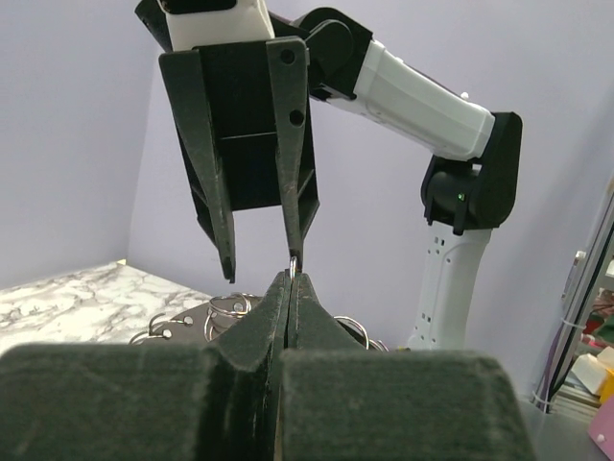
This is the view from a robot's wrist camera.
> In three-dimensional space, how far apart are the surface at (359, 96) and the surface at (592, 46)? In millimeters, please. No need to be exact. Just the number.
624
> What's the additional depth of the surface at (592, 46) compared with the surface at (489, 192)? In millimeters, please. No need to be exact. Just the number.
270
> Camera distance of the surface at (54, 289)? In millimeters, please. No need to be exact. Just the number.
747
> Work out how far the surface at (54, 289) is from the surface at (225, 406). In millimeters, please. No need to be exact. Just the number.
868
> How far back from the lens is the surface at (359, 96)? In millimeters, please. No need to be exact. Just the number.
331
